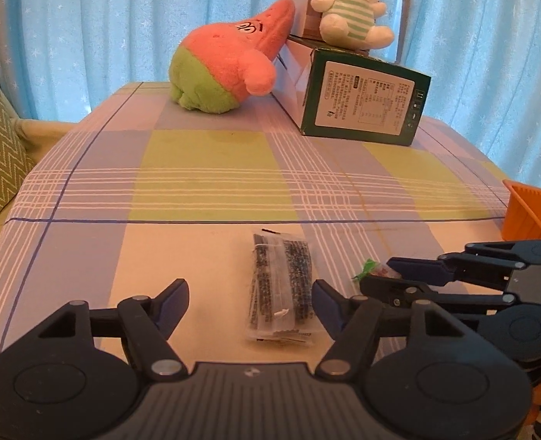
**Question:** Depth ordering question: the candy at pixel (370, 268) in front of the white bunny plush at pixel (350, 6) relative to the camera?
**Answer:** yes

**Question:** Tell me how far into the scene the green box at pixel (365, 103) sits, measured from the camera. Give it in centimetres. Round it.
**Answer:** 37 centimetres

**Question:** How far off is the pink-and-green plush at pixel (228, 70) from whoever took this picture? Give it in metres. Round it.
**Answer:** 0.35 metres

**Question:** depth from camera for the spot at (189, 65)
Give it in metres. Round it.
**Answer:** 0.36 metres

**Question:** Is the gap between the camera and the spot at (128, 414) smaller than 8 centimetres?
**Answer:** yes

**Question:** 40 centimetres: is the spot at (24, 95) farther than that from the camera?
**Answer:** yes

